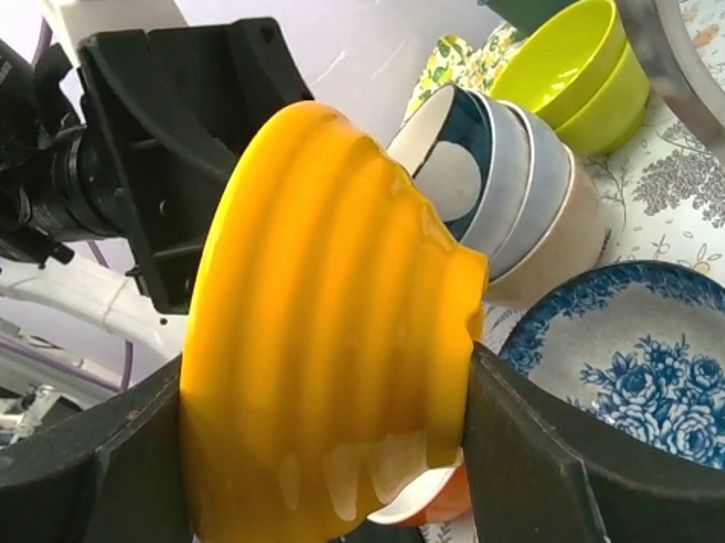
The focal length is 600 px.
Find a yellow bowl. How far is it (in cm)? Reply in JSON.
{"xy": [334, 327], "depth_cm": 11.6}
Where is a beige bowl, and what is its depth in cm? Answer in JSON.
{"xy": [567, 251], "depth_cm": 35.1}
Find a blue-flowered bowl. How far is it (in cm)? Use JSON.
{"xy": [641, 342], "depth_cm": 27.2}
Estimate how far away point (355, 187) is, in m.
0.130
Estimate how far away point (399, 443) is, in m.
0.129
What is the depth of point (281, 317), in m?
0.112
